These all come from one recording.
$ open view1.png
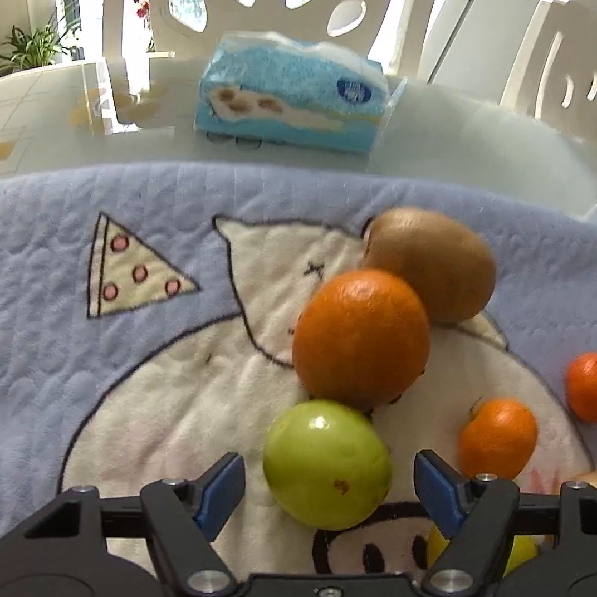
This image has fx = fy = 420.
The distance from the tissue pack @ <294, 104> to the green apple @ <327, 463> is 23 cm.
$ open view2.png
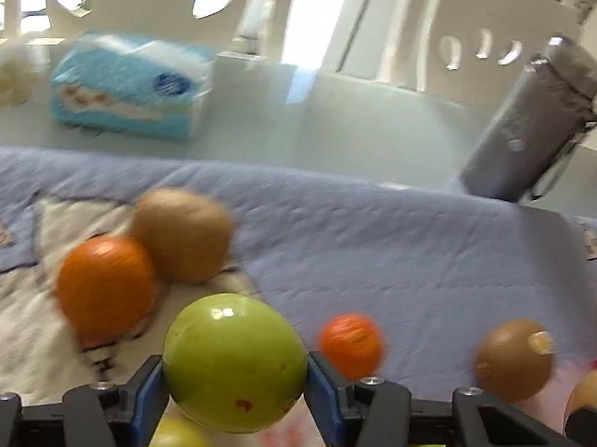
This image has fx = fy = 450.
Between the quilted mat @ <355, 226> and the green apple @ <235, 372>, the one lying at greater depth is the quilted mat.
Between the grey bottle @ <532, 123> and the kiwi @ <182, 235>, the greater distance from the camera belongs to the grey bottle.
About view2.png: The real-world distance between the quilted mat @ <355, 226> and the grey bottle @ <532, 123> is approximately 21 cm.
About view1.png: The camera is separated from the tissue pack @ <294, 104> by 24 cm.
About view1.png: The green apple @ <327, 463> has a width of 4 cm.
